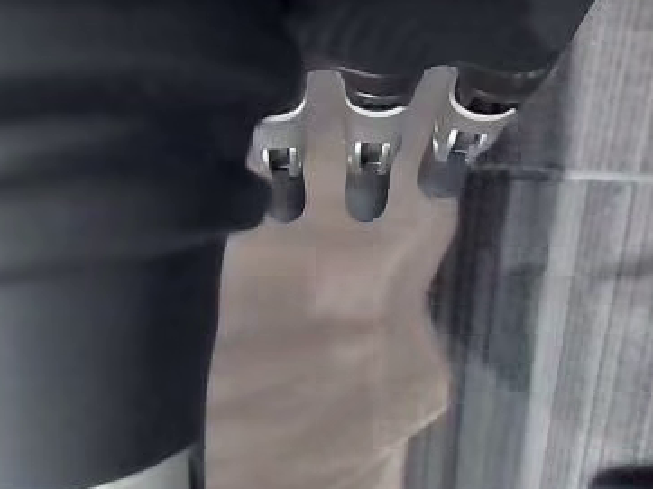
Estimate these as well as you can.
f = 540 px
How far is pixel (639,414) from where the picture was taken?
around 57.2 centimetres
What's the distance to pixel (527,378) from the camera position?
around 62.9 centimetres
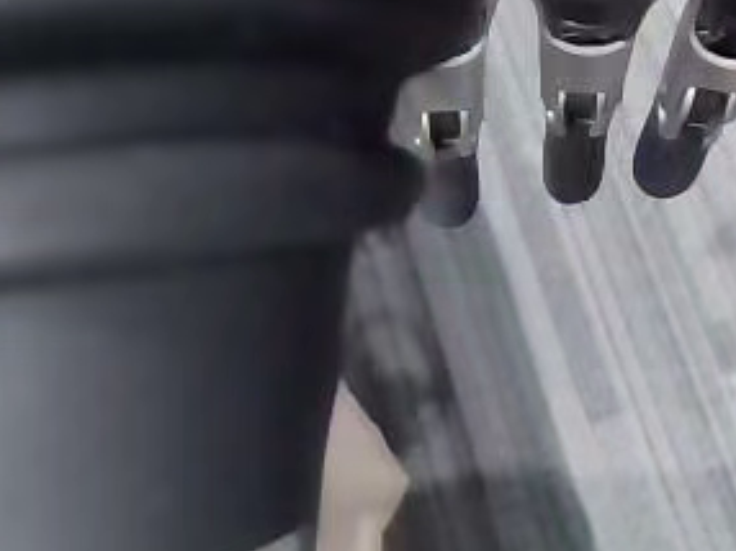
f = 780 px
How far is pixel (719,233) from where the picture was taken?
around 57.0 centimetres
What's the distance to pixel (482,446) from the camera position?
around 62.1 centimetres
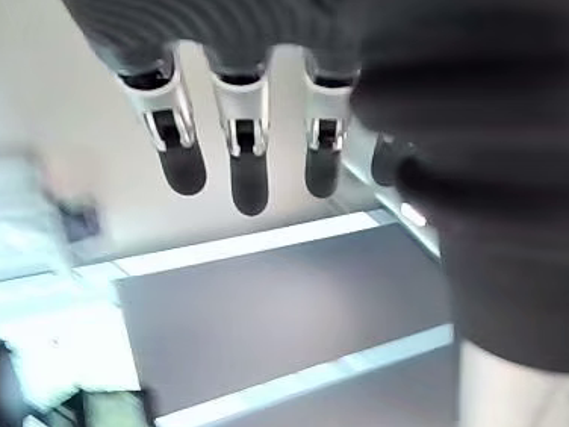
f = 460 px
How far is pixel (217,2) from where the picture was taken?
around 7.4 centimetres
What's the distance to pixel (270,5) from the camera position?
around 7.1 centimetres
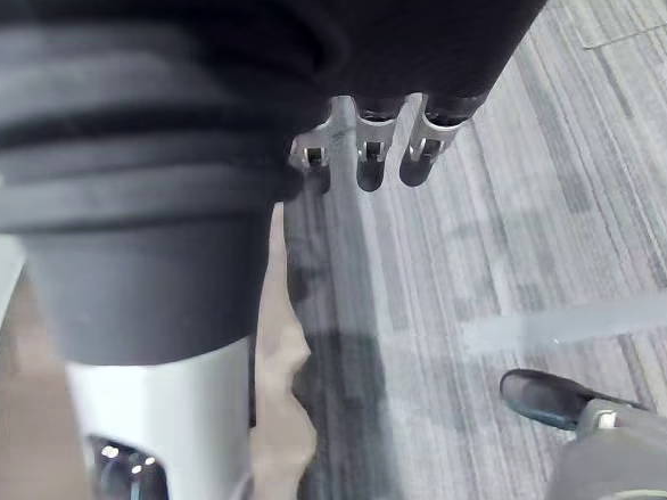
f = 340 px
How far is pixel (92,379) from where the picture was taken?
around 4.2 centimetres
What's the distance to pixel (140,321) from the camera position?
around 4.1 centimetres
